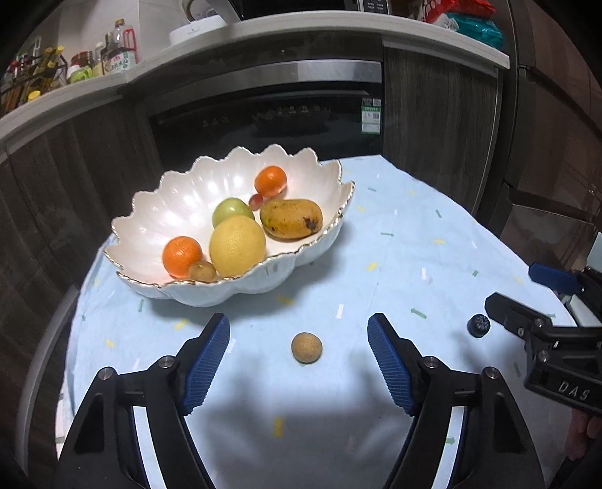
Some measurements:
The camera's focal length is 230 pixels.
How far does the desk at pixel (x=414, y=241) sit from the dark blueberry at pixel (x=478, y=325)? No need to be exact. 13cm
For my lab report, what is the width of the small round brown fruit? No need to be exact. 2cm
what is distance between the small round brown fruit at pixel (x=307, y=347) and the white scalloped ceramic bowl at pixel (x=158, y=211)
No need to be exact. 27cm
